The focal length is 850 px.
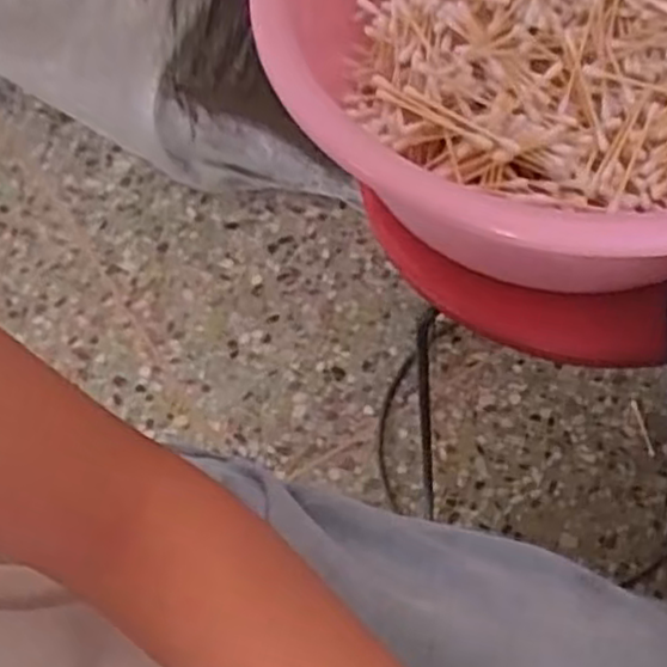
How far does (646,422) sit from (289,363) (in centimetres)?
41.2

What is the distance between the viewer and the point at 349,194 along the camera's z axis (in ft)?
3.579

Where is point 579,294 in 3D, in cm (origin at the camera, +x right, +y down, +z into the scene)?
(13.8, -2.2, 46.9)

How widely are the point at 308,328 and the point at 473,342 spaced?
0.635 feet

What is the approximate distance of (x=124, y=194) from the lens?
3.763 ft

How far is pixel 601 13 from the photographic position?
45.7 centimetres

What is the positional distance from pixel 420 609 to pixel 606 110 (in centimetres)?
27.3

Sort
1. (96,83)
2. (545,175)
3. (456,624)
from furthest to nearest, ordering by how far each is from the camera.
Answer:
(96,83)
(545,175)
(456,624)

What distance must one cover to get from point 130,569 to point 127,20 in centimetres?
77.9

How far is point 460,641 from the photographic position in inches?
14.53

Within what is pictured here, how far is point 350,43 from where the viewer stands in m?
0.546

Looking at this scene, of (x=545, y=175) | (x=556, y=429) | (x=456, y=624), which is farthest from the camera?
(x=556, y=429)

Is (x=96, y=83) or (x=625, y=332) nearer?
(x=625, y=332)

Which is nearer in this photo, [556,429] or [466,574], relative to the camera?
[466,574]

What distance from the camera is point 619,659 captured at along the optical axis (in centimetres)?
34.7

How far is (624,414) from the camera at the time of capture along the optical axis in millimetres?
915

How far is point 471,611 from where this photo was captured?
0.380 m

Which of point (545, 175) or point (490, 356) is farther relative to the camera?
point (490, 356)

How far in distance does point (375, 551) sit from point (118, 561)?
0.519 ft

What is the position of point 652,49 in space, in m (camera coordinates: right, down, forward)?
(0.175, -0.153, 0.469)

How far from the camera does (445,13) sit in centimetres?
45.8

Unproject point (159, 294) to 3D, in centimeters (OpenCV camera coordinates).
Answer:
(-19.8, -4.0, 107.2)

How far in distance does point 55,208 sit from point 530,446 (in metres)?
0.658
